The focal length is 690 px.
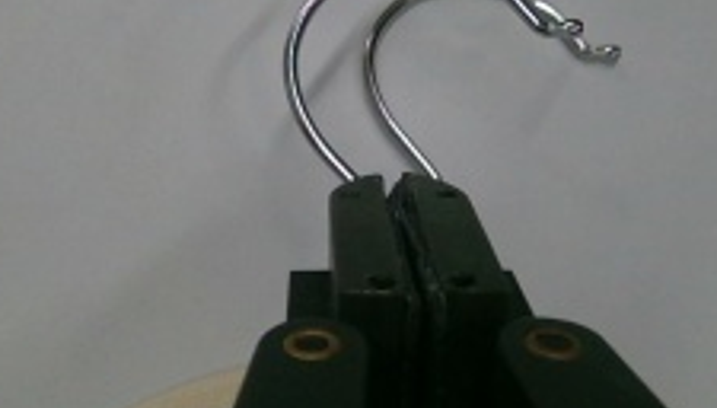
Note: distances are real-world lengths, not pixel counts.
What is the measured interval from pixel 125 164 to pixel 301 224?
0.034 metres

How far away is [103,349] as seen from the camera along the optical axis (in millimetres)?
111

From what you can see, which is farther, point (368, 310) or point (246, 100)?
point (246, 100)

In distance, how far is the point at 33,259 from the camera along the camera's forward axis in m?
0.115

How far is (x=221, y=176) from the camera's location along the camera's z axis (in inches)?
4.92

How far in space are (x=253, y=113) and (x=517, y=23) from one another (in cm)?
5.9

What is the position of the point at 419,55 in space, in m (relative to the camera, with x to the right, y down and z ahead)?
(0.012, -0.030, 0.140)

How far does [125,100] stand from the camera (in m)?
0.128

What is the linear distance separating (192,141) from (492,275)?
7.0 centimetres

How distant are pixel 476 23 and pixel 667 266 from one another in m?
0.060

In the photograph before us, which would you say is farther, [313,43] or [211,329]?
[313,43]

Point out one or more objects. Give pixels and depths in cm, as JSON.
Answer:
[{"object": "thin chrome hooks", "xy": [374, 52], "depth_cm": 13.9}]

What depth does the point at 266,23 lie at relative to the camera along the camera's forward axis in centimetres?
13.8

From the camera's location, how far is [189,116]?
5.07 inches

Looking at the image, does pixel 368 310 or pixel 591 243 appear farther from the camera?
pixel 591 243

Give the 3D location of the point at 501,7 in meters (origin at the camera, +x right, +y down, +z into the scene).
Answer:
(0.030, -0.042, 0.147)

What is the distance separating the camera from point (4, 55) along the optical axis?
129 millimetres

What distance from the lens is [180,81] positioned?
0.131 meters
